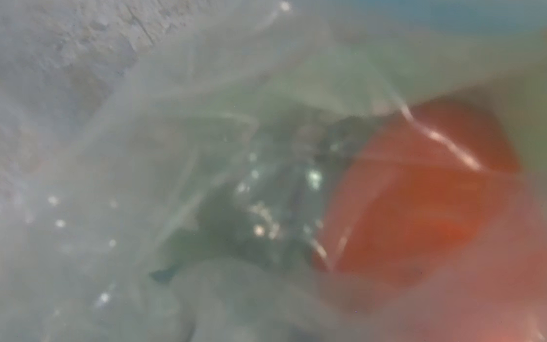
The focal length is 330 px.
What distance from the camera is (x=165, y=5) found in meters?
0.094

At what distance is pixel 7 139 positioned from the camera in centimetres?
8.4

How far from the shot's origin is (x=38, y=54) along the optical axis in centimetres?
8.4

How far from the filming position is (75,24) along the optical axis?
0.283ft

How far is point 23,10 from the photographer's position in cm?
8.1

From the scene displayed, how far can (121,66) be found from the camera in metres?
0.092
